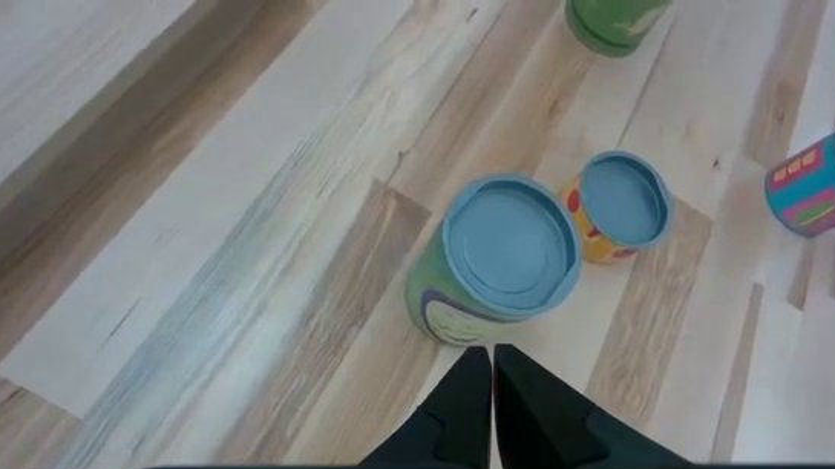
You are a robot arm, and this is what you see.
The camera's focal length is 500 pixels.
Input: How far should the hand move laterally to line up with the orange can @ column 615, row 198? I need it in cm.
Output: Right by 9.6 centimetres
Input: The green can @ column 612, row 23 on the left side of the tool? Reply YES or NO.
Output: NO
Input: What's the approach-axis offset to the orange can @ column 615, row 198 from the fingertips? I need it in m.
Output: 0.212 metres
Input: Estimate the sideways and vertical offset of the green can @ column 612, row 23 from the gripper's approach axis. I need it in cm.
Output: Right by 11.1 centimetres; up by 10.9 centimetres
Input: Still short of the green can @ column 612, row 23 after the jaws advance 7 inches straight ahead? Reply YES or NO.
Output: YES
